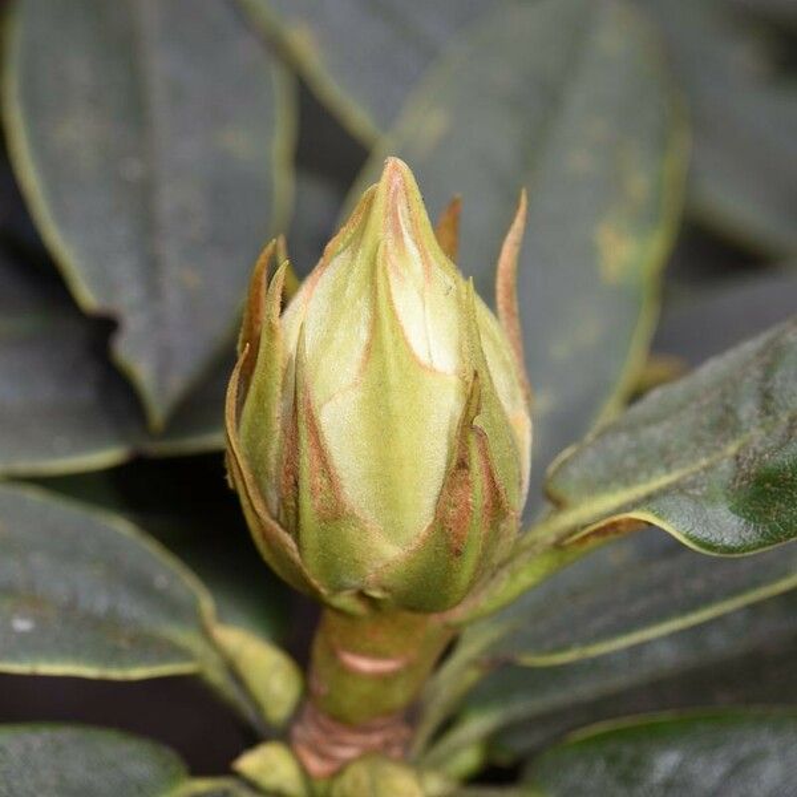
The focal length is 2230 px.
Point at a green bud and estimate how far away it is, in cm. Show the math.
Location: (383, 413)
Edge pixels: (379, 597), (391, 158)
Span in the image = √((391 - 379)² + (597 - 158)²) = 439 px
Physical span ≈ 3.5 cm
Depth = focal length × physical span / span in the image = 2230 × 3.5 / 439 = 17.8 cm
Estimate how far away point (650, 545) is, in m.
0.225
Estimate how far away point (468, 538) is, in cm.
17.9
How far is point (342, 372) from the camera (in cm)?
17.7
